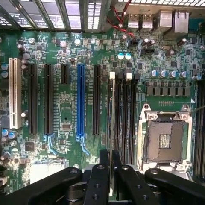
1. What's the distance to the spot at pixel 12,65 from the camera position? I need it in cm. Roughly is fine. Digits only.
20
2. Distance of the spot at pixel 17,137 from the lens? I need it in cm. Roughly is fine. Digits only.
22
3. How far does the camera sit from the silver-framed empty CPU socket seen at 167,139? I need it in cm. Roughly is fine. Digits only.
23
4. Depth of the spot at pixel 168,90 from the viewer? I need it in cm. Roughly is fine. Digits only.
23
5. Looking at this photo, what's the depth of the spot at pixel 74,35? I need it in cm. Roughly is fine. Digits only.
22
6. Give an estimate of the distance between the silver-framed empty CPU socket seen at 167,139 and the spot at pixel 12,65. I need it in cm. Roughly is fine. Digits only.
22
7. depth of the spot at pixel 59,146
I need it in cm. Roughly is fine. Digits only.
22
